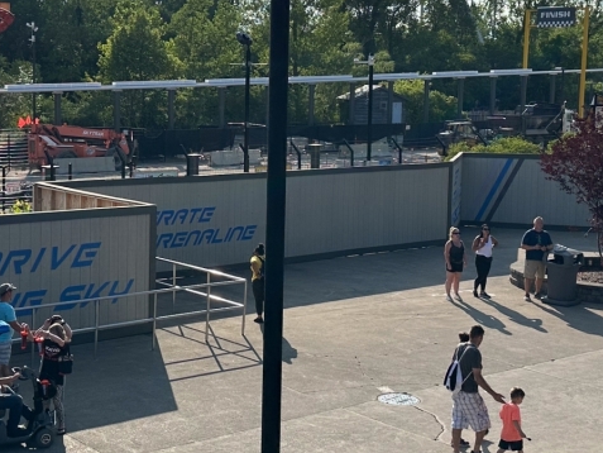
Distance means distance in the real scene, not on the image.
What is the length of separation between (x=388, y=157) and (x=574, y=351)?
1893 centimetres

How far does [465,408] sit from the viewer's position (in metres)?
12.2

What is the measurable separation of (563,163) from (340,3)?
2089 inches

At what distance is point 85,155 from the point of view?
34.3 meters

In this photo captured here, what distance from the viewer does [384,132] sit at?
47.5 m

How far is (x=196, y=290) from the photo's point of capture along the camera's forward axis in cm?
1848

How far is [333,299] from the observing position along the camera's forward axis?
2106 centimetres

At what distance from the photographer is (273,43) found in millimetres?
7751

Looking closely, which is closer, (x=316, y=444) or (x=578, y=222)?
(x=316, y=444)

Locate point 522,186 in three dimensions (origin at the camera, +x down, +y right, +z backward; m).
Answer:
(-1.14, 6.19, -30.55)

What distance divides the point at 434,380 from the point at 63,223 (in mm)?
6160

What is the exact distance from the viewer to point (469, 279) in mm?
23675

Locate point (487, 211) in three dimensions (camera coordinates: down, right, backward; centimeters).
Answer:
(-43, 527, -3092)

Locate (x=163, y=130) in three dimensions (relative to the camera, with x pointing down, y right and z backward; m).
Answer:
(-3.54, -5.10, -39.05)

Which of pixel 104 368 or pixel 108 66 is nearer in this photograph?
pixel 104 368

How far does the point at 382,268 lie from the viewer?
80.7ft

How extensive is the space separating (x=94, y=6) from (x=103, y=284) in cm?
5605

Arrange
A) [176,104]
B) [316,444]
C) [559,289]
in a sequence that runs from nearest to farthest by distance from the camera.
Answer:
1. [316,444]
2. [559,289]
3. [176,104]

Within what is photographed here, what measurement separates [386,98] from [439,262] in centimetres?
2451

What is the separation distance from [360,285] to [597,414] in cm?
882

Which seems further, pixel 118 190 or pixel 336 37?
pixel 336 37

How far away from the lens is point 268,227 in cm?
790

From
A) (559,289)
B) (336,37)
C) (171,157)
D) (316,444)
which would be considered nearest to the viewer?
(316,444)
